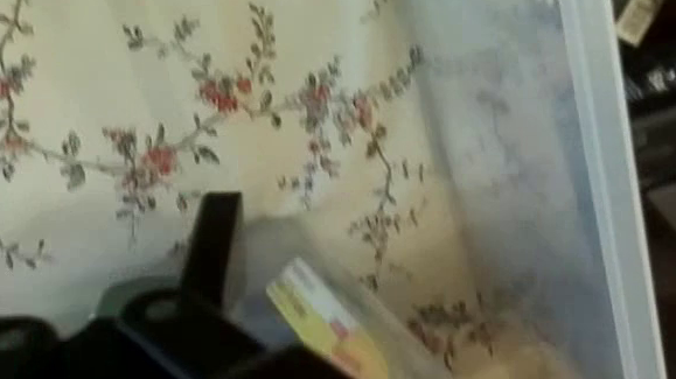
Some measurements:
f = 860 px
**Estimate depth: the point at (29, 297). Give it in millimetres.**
496 millimetres

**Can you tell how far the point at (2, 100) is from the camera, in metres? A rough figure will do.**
0.44 metres

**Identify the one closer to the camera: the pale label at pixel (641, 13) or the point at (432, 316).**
the pale label at pixel (641, 13)

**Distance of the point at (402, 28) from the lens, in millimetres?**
490 millimetres

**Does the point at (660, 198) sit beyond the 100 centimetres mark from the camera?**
nope

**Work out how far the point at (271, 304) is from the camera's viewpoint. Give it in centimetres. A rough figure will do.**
46 centimetres

